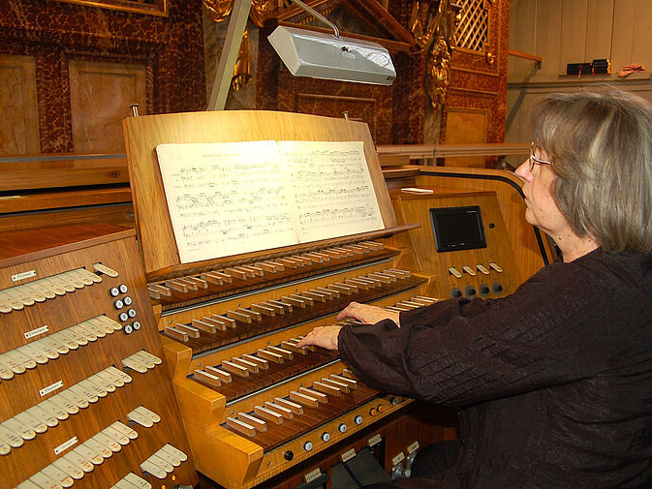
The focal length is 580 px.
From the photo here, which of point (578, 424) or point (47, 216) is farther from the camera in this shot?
point (47, 216)

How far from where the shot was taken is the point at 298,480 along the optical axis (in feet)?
6.37

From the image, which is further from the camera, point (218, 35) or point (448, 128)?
point (448, 128)

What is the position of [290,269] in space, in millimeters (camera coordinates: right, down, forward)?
(-129, 91, 2123)

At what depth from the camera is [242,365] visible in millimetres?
1756

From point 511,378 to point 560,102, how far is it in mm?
634

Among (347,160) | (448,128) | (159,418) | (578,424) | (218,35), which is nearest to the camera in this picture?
(578,424)

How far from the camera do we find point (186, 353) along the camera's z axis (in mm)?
1627

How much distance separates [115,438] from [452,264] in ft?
6.12

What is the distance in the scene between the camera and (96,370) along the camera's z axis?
1.42m

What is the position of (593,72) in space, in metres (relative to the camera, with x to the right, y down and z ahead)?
(3.34, -2.15, 7.23)

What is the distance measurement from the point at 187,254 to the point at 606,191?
1.20 meters

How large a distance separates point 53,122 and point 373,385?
3.03 m

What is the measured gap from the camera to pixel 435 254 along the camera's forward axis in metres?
2.76

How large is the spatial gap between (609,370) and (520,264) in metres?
2.11

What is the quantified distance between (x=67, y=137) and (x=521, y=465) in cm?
337

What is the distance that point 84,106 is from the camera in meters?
3.78

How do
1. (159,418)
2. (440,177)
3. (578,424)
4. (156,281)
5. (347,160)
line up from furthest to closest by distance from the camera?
1. (440,177)
2. (347,160)
3. (156,281)
4. (159,418)
5. (578,424)

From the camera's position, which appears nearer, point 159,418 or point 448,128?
point 159,418

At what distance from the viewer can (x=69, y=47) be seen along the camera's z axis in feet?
11.9

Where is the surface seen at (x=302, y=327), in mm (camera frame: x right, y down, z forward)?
(-79, 286, 2012)

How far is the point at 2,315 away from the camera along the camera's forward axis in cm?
126

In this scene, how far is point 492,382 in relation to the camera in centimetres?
124
